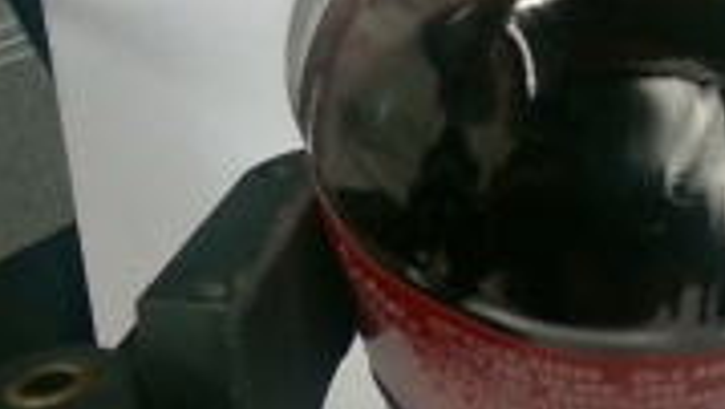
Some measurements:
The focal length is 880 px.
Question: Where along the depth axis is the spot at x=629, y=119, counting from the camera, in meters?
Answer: 0.064

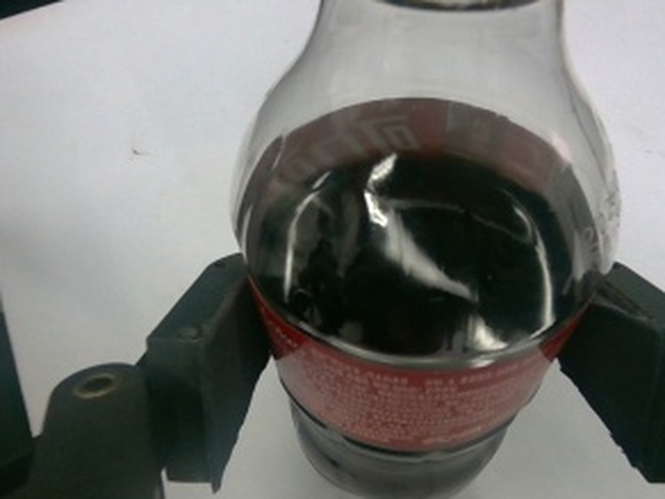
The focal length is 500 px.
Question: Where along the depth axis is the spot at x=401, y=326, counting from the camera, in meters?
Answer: 0.065

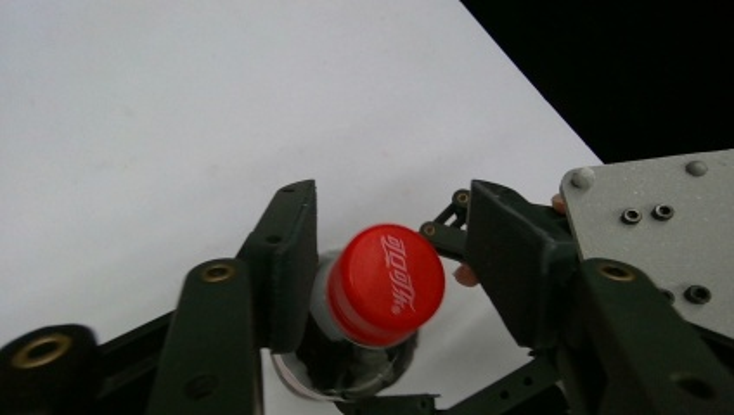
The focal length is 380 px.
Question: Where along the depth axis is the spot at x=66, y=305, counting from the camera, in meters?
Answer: 0.235

